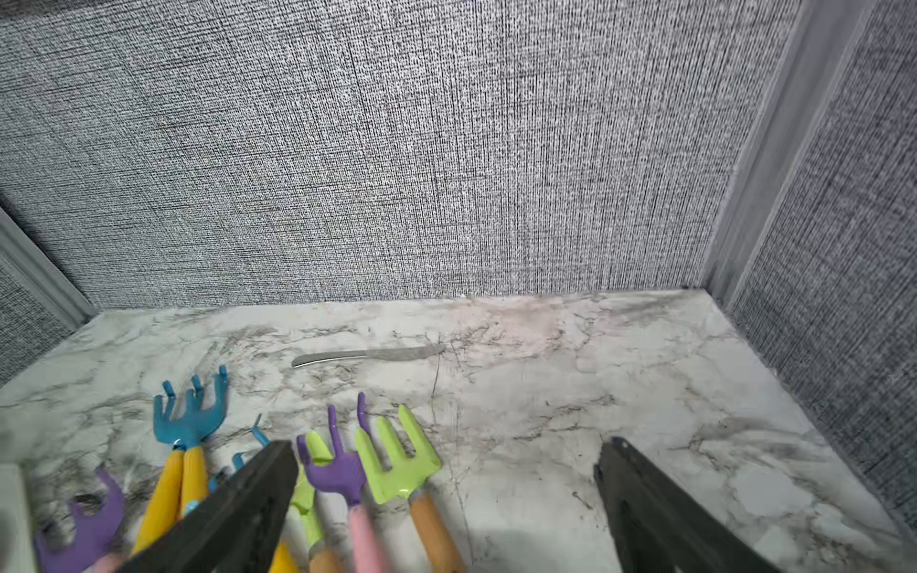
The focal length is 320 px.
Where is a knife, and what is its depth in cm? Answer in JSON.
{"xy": [396, 355], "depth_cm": 46.5}
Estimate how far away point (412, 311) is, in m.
0.53
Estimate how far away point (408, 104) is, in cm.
42.2
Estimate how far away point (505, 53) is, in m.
0.38
